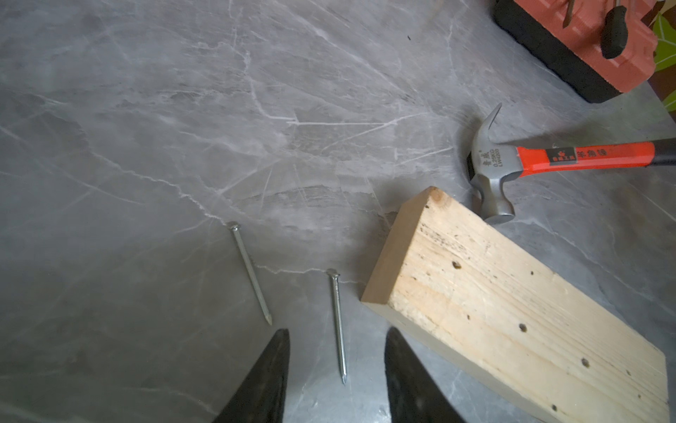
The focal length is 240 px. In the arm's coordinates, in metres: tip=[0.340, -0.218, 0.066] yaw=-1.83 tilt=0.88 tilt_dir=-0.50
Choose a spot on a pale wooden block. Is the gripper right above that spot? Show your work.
Pale wooden block: at (456, 285)
Going straight down, the gripper lands at: (311, 331)
Error right in the picture ≈ 0.075 m
Error up in the picture ≈ 0.024 m
Picture right, in the arm's axes = (cos(yaw), sin(yaw)) = (cos(-1.83), sin(-1.83)) = (-0.256, -0.967)
Picture up, in the arm's axes = (-sin(yaw), cos(yaw)) = (0.967, -0.256)
Move = error right * picture right + error up * picture up = 0.075 * (-0.256, -0.967) + 0.024 * (0.967, -0.256) = (0.004, -0.079) m
Goal = tip + move = (0.340, -0.218) + (0.004, -0.079) = (0.344, -0.297) m
Distance to move = sqrt(0.004^2 + (-0.079)^2) = 0.079 m
Lined up (within 0.02 m)? 0.079 >= 0.02, so no
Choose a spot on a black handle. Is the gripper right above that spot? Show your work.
Black handle: at (616, 32)
Going straight down, the gripper lands at: (311, 331)
Error right in the picture ≈ 0.298 m
Error up in the picture ≈ 0.264 m
Picture right, in the arm's axes = (cos(yaw), sin(yaw)) = (cos(-1.83), sin(-1.83)) = (-0.256, -0.967)
Picture up, in the arm's axes = (-sin(yaw), cos(yaw)) = (0.967, -0.256)
Move = error right * picture right + error up * picture up = 0.298 * (-0.256, -0.967) + 0.264 * (0.967, -0.256) = (0.179, -0.356) m
Goal = tip + move = (0.340, -0.218) + (0.179, -0.356) = (0.519, -0.574) m
Distance to move = sqrt(0.179^2 + (-0.356)^2) = 0.398 m
Lined up (within 0.02 m)? 0.398 >= 0.02, so no
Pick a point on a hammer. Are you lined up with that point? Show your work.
Hammer: at (498, 163)
Going straight down, the gripper lands at: (311, 331)
Error right in the picture ≈ 0.157 m
Error up in the picture ≈ 0.123 m
Picture right, in the arm's axes = (cos(yaw), sin(yaw)) = (cos(-1.83), sin(-1.83)) = (-0.256, -0.967)
Picture up, in the arm's axes = (-sin(yaw), cos(yaw)) = (0.967, -0.256)
Move = error right * picture right + error up * picture up = 0.157 * (-0.256, -0.967) + 0.123 * (0.967, -0.256) = (0.079, -0.183) m
Goal = tip + move = (0.340, -0.218) + (0.079, -0.183) = (0.419, -0.401) m
Distance to move = sqrt(0.079^2 + (-0.183)^2) = 0.199 m
Lined up (within 0.02 m)? 0.199 >= 0.02, so no
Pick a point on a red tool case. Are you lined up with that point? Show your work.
Red tool case: at (567, 49)
Going straight down, the gripper lands at: (311, 331)
Error right in the picture ≈ 0.298 m
Error up in the picture ≈ 0.291 m
Picture right, in the arm's axes = (cos(yaw), sin(yaw)) = (cos(-1.83), sin(-1.83)) = (-0.256, -0.967)
Picture up, in the arm's axes = (-sin(yaw), cos(yaw)) = (0.967, -0.256)
Move = error right * picture right + error up * picture up = 0.298 * (-0.256, -0.967) + 0.291 * (0.967, -0.256) = (0.205, -0.363) m
Goal = tip + move = (0.340, -0.218) + (0.205, -0.363) = (0.545, -0.581) m
Distance to move = sqrt(0.205^2 + (-0.363)^2) = 0.417 m
Lined up (within 0.02 m)? 0.417 >= 0.02, so no
